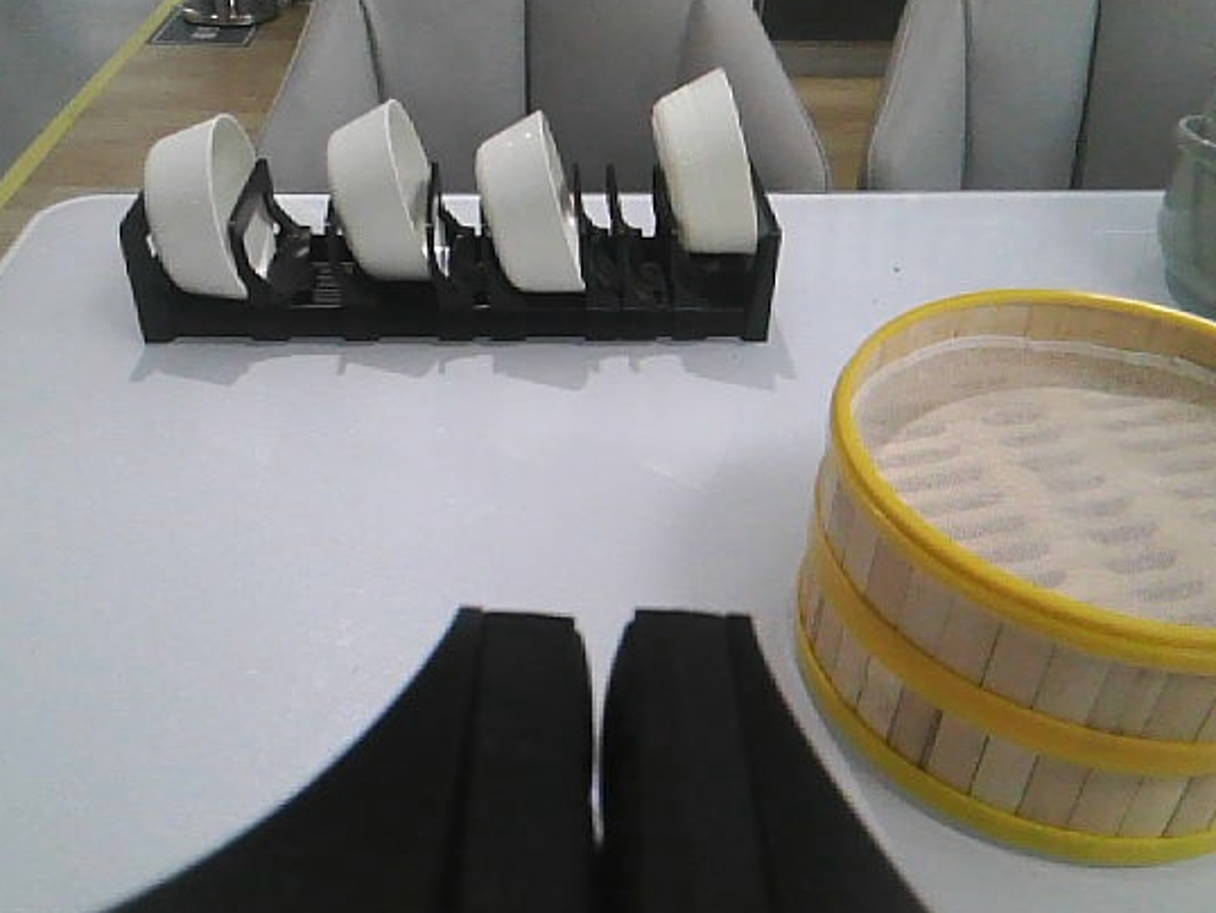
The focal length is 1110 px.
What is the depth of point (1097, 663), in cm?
37.0
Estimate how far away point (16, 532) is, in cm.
56.6
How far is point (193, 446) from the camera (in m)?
0.627
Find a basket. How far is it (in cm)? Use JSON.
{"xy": [1063, 570], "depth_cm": 43.0}
